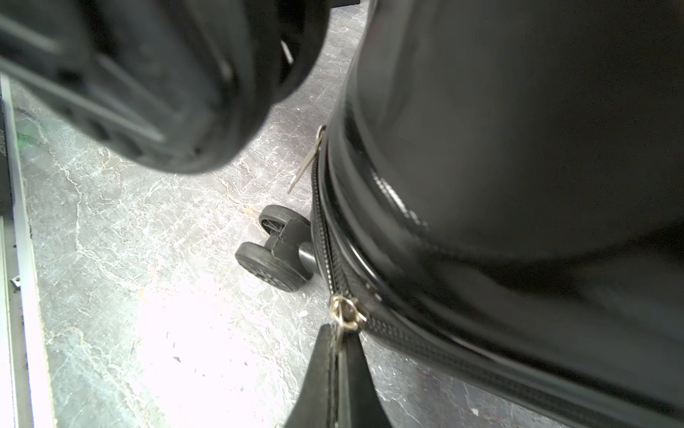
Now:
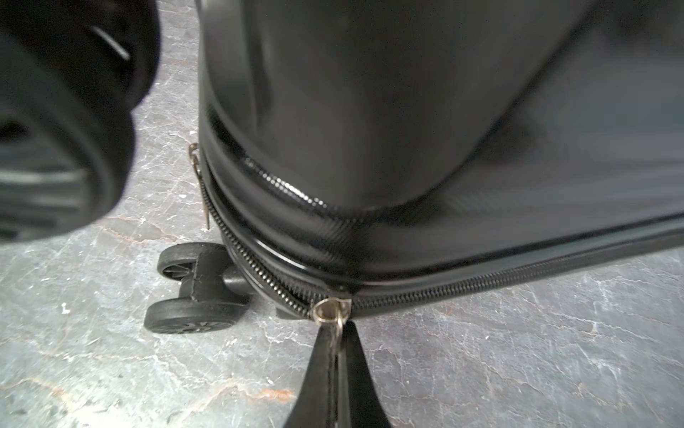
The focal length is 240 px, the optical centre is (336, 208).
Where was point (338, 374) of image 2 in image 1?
on the gripper
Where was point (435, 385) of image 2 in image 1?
out of view
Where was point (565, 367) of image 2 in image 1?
out of view
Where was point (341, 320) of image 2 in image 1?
on the gripper
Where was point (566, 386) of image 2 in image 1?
out of view
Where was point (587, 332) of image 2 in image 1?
out of view
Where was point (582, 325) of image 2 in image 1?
out of view
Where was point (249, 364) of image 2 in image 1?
hidden
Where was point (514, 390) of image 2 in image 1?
out of view
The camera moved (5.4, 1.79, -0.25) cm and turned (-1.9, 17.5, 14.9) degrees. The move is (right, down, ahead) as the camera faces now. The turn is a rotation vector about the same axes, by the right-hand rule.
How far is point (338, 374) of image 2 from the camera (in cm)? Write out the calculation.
Match in image 1: it moves with the camera, so can't triangulate
Estimated depth: about 7.3 cm
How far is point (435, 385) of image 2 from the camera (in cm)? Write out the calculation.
Match in image 1: out of view, so can't triangulate
Estimated depth: about 17.8 cm
